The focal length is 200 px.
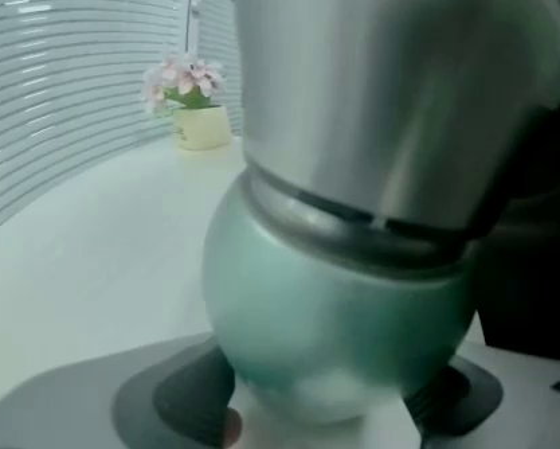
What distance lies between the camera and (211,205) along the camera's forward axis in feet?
0.75

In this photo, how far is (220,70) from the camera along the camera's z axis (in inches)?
12.68

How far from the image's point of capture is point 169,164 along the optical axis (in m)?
0.32

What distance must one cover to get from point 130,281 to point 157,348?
8.9 centimetres

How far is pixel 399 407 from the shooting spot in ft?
0.24

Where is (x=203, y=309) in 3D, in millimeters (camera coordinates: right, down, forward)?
(-52, 56, 127)

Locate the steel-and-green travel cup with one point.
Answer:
[387,93]

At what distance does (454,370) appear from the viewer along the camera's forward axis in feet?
0.17

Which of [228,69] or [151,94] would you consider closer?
[151,94]

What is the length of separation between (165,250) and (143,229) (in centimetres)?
4.7

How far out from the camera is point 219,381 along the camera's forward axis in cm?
8.4

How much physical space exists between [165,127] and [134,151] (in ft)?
0.39

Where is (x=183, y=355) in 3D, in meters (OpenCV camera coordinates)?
(-0.043, 0.054, 0.074)

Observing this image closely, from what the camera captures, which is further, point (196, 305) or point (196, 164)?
point (196, 164)

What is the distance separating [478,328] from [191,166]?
408mm

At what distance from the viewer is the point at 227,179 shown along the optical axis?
28.1 centimetres

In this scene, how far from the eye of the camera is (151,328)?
0.11 metres

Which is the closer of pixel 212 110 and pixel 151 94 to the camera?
pixel 151 94
